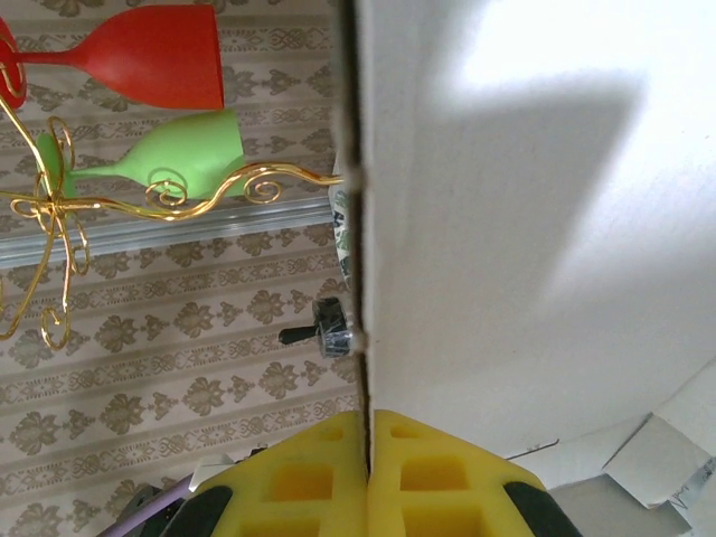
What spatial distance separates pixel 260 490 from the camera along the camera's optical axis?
63mm

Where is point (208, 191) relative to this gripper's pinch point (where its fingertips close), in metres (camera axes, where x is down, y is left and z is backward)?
(-0.106, 0.142, -0.310)

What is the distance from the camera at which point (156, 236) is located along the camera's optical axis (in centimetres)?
83.2

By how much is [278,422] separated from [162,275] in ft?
1.154

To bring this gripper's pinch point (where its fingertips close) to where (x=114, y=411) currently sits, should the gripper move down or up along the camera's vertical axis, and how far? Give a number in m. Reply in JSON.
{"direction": "down", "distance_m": 0.211}

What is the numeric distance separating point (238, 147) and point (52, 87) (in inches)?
10.75

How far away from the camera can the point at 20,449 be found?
27.86 inches

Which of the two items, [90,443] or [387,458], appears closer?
[387,458]

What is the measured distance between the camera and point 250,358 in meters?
0.813

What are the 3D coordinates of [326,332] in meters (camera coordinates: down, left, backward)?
(0.063, 0.034, -0.429)

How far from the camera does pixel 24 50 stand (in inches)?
17.21

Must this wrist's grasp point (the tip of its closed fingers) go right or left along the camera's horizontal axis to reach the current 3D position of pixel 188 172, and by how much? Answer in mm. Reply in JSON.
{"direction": "left", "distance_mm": 156}

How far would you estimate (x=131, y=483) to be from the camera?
0.719 m

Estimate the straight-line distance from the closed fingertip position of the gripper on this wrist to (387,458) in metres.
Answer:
0.023

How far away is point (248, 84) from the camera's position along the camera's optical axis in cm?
55.3

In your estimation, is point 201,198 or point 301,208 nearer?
point 201,198

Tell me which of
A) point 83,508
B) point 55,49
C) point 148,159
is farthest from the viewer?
point 83,508

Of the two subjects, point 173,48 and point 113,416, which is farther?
point 113,416

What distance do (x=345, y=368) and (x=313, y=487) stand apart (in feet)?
2.562

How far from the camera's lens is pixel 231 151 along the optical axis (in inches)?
15.56

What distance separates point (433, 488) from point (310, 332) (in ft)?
1.260

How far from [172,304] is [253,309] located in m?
0.149

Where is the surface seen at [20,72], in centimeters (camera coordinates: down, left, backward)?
(-16.0, 27.8, -35.3)

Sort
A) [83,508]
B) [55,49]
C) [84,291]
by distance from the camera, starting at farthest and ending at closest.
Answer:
[84,291]
[83,508]
[55,49]

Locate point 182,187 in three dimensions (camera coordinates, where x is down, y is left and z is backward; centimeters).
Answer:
(-7.0, 15.4, -37.7)

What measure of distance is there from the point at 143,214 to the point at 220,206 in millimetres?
453

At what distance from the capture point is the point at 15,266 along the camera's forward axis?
78.6 centimetres
